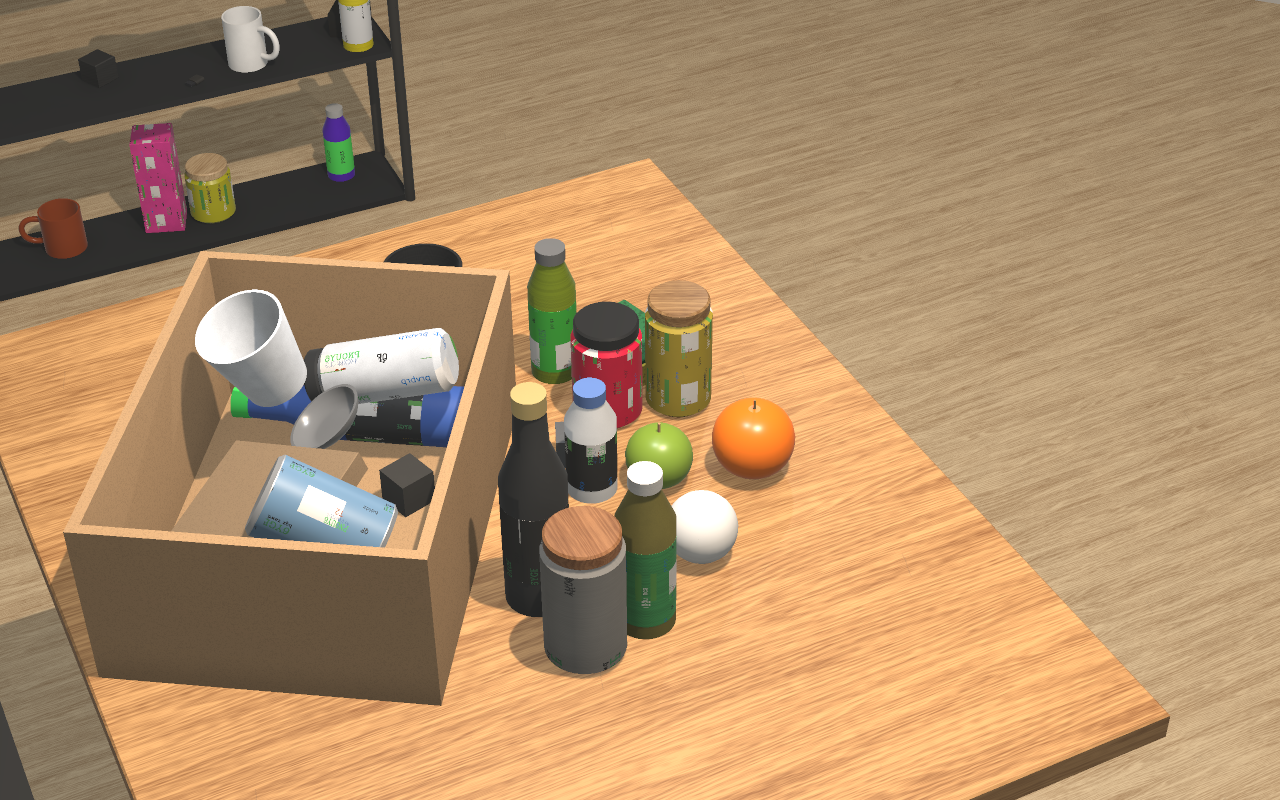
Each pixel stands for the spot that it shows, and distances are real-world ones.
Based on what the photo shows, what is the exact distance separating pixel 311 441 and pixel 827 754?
0.564 m

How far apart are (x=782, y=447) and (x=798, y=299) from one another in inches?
60.12

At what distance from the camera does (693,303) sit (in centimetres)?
198.6

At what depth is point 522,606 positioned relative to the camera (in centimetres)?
183.4

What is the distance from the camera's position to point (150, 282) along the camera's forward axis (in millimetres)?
3497

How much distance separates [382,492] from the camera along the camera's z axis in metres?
1.951

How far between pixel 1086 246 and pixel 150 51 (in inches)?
73.75

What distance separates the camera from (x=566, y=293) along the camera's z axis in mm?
2033

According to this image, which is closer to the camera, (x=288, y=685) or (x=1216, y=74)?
(x=288, y=685)

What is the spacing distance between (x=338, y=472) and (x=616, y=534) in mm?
250

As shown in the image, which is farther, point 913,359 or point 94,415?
point 913,359

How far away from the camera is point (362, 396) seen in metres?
1.936

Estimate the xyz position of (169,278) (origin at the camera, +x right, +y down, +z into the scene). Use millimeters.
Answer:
(-797, -206, 3506)

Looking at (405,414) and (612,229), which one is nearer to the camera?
(405,414)

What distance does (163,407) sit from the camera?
187.5 centimetres

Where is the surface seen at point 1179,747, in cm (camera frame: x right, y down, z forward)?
(69.9, 45.0, 268.1)

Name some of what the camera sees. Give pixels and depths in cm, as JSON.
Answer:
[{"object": "bottle", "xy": [591, 443], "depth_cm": 190.8}, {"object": "ball", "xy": [704, 526], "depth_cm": 184.6}]

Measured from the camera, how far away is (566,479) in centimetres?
177.0
